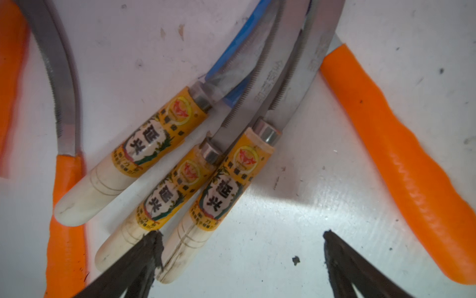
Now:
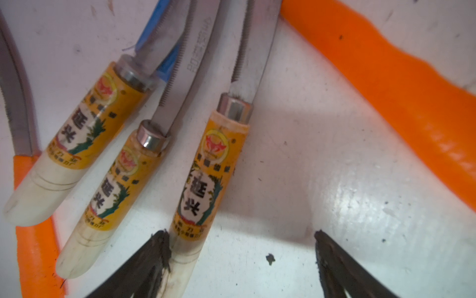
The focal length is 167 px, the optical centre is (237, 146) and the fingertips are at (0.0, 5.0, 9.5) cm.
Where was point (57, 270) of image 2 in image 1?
[97, 264]
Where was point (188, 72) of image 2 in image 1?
[254, 102]
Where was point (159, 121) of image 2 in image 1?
[220, 139]
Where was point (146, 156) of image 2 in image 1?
[208, 170]
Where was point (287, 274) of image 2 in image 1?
[308, 273]
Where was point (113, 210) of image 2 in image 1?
[166, 214]
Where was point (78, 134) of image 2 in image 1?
[147, 147]
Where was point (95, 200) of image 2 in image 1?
[151, 204]
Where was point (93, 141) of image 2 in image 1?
[158, 154]
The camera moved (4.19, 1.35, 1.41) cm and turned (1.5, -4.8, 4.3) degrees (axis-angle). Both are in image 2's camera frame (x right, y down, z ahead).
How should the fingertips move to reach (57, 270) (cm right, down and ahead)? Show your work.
Same point in image 1: (97, 264)
Lens distortion: small
Without the rotation = (97, 264) rotated by (-1.5, 4.8, -4.3) degrees = (126, 272)
Shift in x = 126 - 57 = 69 px
Pixels from centre = 126 - 237 = -111 px
Depth = (focal length · move right - pixels from centre · move ahead) / shift = (167 · 4.19 - (-111) · 1.41) / 69 = (699.73 - (-156.51)) / 69 = 856.24 / 69 = 12.4 cm
Right of the camera ≈ -13.5 cm
Down from the camera ≈ 8.6 cm
From the fingertips = (right, down, depth) - fingertips = (-13.5, 8.6, 12.4) - (0.0, 5.0, 9.5) = (-13.5, 3.6, 2.9) cm
If I closed now, would that point be between the fingertips? no
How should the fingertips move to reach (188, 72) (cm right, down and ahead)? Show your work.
Same point in image 1: (254, 102)
Lens distortion: small
Without the rotation = (254, 102) rotated by (-1.5, 4.8, -4.3) degrees = (265, 104)
Shift in x = 265 - 188 = 77 px
Pixels from centre = 265 - 237 = 28 px
Depth = (focal length · move right - pixels from centre · move ahead) / shift = (167 · 4.19 - 28 · 1.41) / 77 = (699.73 - 39.48) / 77 = 660.25 / 77 = 8.6 cm
Right of the camera ≈ -2.6 cm
Down from the camera ≈ -3.6 cm
From the fingertips = (right, down, depth) - fingertips = (-2.6, -3.6, 8.6) - (0.0, 5.0, 9.5) = (-2.6, -8.6, -0.9) cm
If I closed now, would that point be between the fingertips? no
